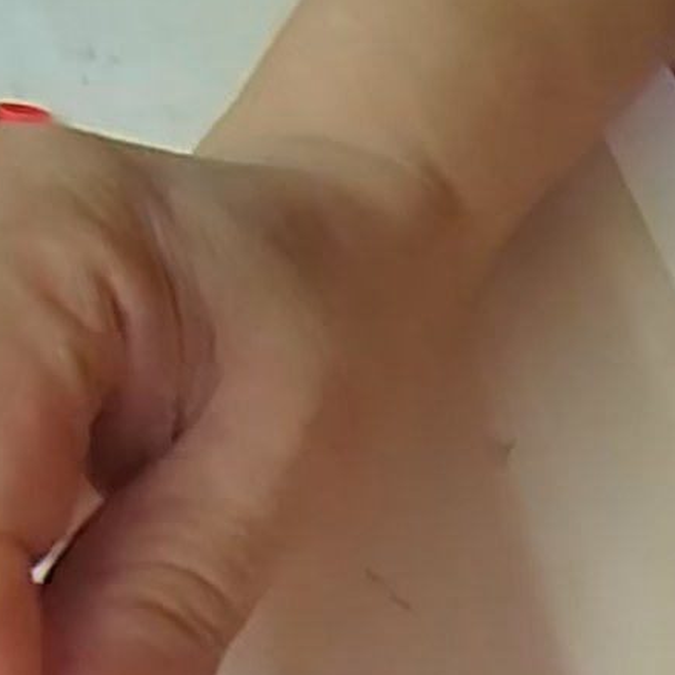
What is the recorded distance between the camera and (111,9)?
0.325m

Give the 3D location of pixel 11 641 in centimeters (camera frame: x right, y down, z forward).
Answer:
(-2.9, 2.7, 11.0)

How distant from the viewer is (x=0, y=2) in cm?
32.9

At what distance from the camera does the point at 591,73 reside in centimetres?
24.3

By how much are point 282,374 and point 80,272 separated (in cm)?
2.7

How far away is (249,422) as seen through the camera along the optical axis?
0.139 metres

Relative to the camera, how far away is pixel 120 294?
13.0 centimetres

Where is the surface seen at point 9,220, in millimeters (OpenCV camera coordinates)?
(-32, -11, 124)

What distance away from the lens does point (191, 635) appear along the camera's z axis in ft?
0.416

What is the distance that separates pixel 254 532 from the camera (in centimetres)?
13.5

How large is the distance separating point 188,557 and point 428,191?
0.079 m

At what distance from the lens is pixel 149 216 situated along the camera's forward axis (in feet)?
0.444

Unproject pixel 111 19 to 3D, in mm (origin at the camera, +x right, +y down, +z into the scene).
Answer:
(-58, -81, 324)

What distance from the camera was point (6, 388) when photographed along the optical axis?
116 mm
